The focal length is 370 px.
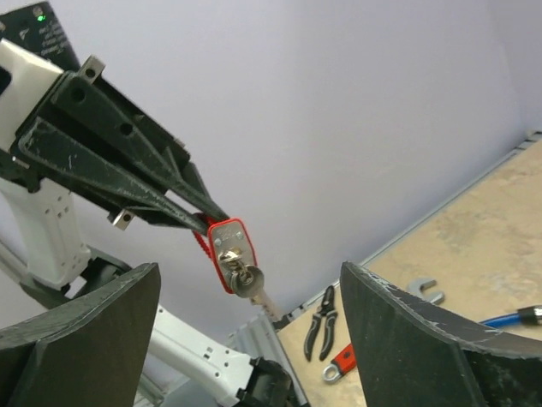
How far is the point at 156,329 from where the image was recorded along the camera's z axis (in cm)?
48.4

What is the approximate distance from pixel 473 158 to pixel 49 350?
0.963 m

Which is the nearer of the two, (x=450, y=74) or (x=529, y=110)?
(x=450, y=74)

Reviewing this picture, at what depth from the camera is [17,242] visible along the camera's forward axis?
64.4 centimetres

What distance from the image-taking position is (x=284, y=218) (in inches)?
31.08

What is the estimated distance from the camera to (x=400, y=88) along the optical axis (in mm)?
777

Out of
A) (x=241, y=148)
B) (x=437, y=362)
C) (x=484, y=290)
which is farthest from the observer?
(x=241, y=148)

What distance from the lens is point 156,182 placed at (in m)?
0.223

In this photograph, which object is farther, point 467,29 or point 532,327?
point 467,29

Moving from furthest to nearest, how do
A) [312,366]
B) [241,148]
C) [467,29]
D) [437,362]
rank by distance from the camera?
1. [467,29]
2. [241,148]
3. [312,366]
4. [437,362]

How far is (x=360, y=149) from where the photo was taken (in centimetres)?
79.3

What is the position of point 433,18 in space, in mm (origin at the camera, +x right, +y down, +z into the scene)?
(321, -366, 751)

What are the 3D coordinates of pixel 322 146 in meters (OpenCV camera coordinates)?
(0.104, -0.115, 0.768)

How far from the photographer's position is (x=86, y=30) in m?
0.599

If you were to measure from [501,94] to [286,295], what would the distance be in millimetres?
654

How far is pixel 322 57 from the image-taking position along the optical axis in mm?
717

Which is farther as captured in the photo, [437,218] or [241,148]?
[437,218]

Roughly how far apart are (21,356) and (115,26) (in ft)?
2.212

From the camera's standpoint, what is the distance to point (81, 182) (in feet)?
0.713

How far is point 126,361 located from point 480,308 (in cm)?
61.2

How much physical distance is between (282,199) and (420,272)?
0.301m

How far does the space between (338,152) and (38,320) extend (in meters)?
0.737

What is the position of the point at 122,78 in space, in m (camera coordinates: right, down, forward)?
(-0.257, -0.217, 0.633)
